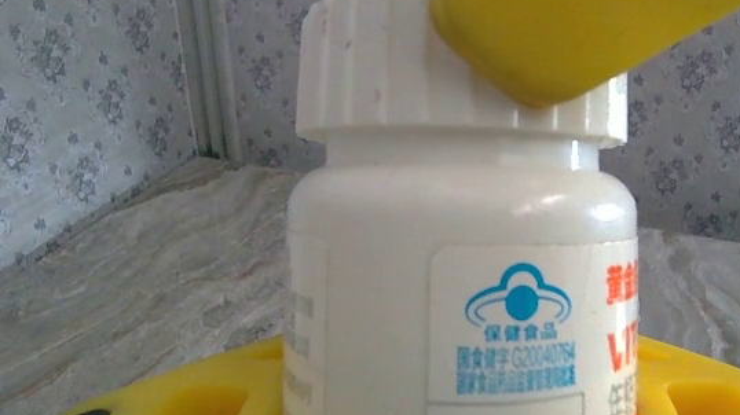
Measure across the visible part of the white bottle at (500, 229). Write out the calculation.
True size ≈ 3.9 cm
Edges: (289, 229), (634, 229)
Size in pixels = 634 − 289 = 345 px
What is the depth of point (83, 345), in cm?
39.7
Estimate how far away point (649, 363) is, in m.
0.076
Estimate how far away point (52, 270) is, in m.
0.470
